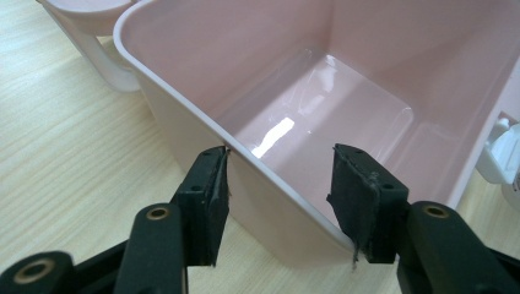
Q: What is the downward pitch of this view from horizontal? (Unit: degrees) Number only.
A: 61
